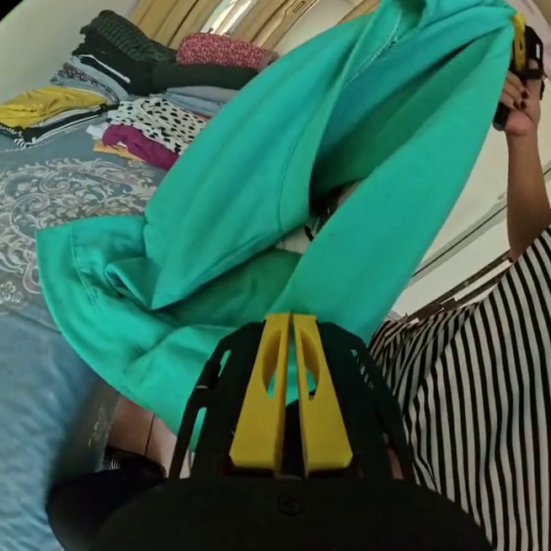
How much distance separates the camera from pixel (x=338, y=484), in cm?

4.0 cm

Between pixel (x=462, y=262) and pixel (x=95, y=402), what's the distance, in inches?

79.3 in

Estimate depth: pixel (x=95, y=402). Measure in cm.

31.0 cm

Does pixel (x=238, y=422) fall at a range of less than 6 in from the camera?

yes

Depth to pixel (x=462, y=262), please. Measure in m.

1.394 m

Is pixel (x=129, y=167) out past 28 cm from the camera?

yes

